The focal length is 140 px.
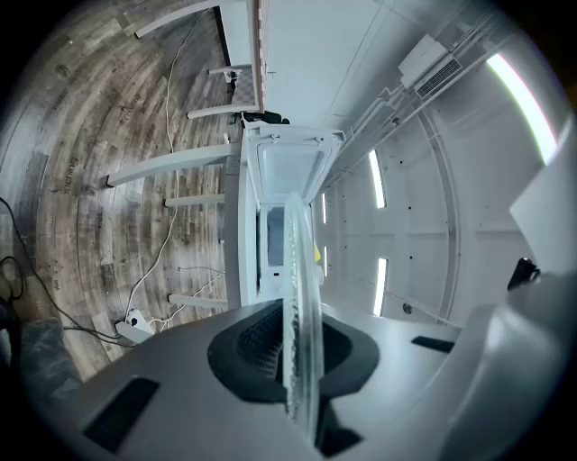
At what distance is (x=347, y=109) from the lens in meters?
2.392

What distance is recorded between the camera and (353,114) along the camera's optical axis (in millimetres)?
2494

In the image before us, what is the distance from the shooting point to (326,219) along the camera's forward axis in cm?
444.3

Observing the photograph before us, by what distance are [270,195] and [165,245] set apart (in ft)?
2.725

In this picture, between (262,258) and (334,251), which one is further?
(334,251)

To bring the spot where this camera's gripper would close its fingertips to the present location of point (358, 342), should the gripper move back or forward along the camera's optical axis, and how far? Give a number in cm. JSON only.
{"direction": "back", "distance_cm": 6.2}

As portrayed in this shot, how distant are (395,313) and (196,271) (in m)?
3.536

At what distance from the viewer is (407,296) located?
6.513 feet

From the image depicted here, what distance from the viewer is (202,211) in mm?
1263

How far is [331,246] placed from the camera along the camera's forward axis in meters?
4.461

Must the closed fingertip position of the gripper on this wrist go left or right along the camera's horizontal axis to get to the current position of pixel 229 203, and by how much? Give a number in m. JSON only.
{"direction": "left", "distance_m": 0.173}

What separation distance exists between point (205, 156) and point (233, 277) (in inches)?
15.04

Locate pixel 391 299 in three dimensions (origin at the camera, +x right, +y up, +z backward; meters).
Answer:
(2.206, -1.483, -2.306)

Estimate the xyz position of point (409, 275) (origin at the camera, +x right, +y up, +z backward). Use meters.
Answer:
(2.321, -0.878, -2.017)

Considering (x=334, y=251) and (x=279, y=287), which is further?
(x=334, y=251)

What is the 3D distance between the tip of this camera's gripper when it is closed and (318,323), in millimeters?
38

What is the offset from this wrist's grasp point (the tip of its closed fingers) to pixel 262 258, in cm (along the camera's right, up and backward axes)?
(-11.2, -6.3, -43.0)

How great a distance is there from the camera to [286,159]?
34.2cm

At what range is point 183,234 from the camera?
0.953 metres

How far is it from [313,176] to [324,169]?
0.154 feet

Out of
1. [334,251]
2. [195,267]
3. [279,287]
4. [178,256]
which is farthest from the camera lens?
[334,251]

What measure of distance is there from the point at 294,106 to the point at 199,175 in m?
2.807

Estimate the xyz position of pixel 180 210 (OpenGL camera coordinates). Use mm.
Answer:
(-861, 161, -915)

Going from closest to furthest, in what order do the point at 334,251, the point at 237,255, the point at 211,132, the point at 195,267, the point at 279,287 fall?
the point at 237,255, the point at 279,287, the point at 195,267, the point at 211,132, the point at 334,251

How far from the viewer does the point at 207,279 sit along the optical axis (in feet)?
4.281

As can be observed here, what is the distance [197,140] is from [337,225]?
4282 mm

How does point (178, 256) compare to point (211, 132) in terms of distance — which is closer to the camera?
point (178, 256)
